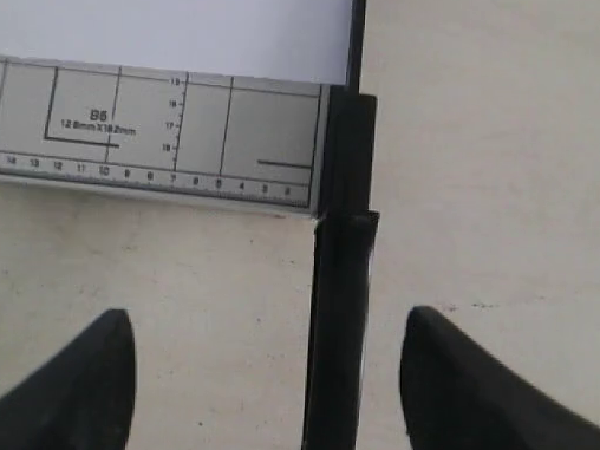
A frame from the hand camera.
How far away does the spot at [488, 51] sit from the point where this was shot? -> 0.299 metres
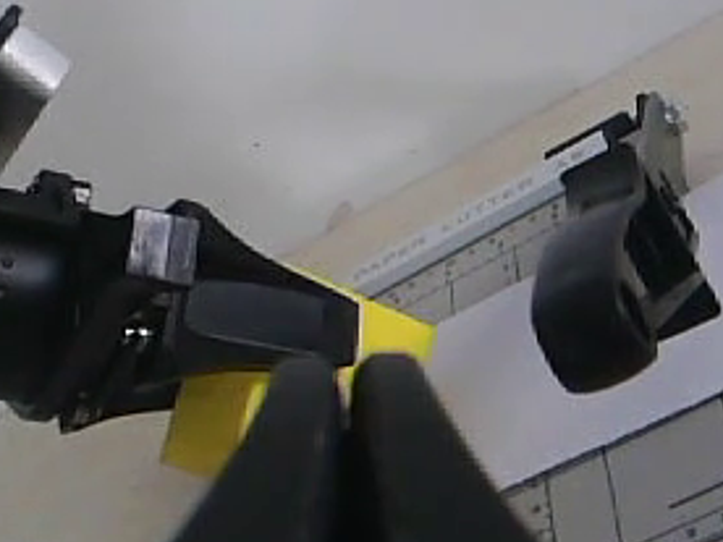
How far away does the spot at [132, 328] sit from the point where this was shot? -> 0.384 metres
